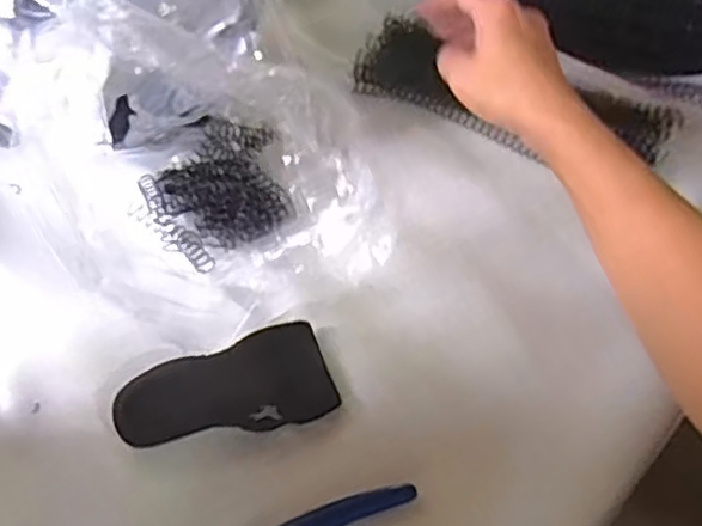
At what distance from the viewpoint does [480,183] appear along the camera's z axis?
52.1 cm

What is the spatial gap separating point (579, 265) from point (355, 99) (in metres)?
0.202

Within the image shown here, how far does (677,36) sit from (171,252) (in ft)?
1.268

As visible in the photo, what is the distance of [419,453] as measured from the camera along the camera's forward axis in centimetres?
40.8

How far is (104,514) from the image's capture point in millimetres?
392

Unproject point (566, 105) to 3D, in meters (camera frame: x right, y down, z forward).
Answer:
(0.115, -0.082, 0.412)

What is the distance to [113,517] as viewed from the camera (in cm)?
39.1

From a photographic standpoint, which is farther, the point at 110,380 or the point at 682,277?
the point at 110,380

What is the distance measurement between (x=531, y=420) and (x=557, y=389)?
0.082ft

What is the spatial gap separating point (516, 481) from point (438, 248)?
0.160 metres

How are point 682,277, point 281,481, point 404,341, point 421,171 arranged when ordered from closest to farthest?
point 682,277 < point 281,481 < point 404,341 < point 421,171

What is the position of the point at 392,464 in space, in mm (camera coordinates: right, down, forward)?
(23, 110, 405)

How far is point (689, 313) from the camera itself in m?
0.354

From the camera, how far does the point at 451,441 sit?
1.350ft

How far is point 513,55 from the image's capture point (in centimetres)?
43.4

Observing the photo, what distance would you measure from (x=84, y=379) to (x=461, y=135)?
303mm

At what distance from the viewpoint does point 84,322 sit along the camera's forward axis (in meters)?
0.458

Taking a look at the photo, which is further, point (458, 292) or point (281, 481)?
point (458, 292)

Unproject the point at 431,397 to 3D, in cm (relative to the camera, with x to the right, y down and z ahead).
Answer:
(4.6, 7.8, 42.8)

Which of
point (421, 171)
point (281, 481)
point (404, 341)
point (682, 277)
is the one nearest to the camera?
point (682, 277)

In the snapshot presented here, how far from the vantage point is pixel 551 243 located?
0.481 m

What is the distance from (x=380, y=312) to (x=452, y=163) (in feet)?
0.436

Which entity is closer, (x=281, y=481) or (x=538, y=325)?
(x=281, y=481)
